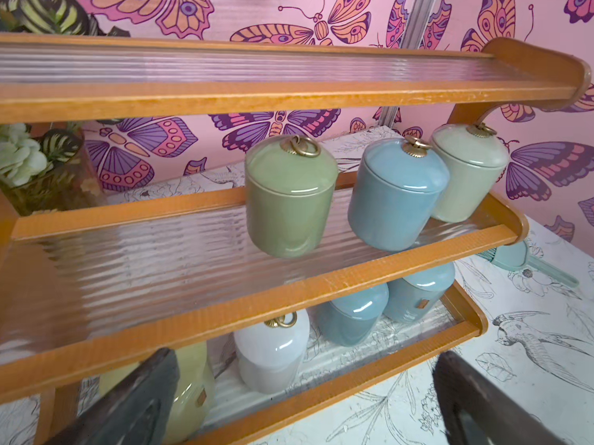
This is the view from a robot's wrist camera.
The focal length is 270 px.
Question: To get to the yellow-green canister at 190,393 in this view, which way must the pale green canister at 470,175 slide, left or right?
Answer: left

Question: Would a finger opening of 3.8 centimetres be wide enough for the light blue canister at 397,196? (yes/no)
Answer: no

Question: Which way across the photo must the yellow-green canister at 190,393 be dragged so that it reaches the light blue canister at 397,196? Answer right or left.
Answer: right

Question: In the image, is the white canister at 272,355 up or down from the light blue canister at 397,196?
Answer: down

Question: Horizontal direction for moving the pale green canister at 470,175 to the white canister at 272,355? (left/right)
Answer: left

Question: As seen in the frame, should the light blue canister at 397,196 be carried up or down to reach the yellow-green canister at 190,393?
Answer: down

